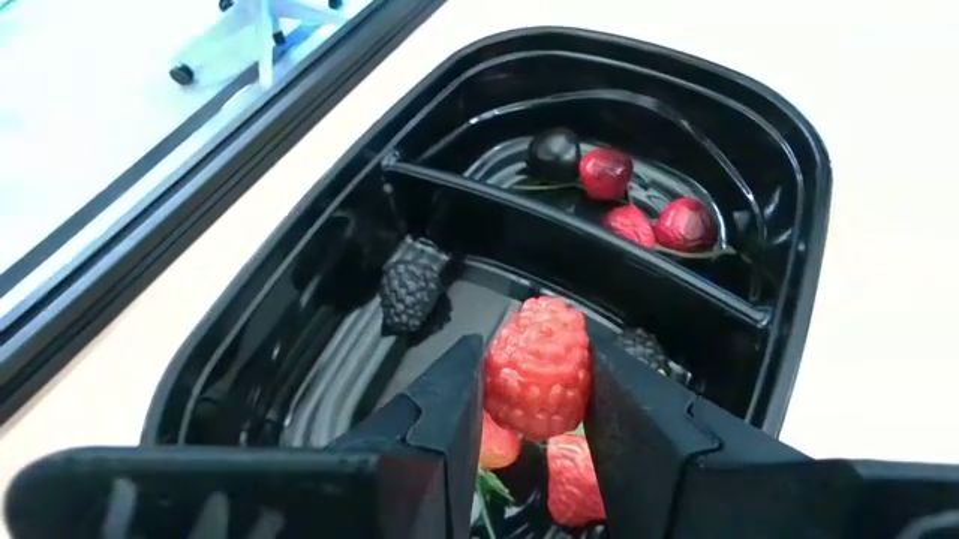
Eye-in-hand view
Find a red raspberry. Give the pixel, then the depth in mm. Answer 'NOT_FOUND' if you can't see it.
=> x=538, y=360, 95 millimeters
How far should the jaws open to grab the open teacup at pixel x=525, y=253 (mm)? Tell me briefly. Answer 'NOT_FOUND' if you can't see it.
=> NOT_FOUND
